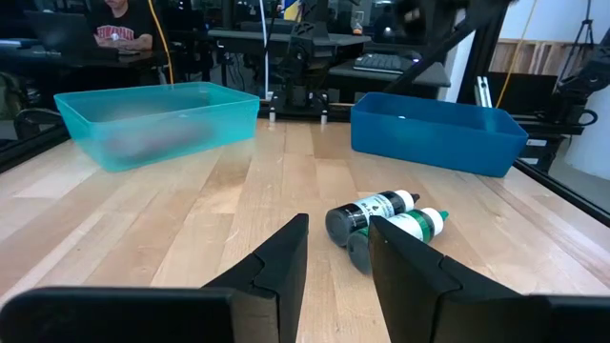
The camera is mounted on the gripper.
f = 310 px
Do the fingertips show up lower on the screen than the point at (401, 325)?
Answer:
No
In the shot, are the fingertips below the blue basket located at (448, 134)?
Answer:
Yes
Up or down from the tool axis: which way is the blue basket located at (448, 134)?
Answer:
Down
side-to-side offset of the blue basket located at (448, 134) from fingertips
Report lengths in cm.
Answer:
Right: 19.3 centimeters
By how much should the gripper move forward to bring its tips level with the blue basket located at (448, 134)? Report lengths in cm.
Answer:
34.6 centimeters
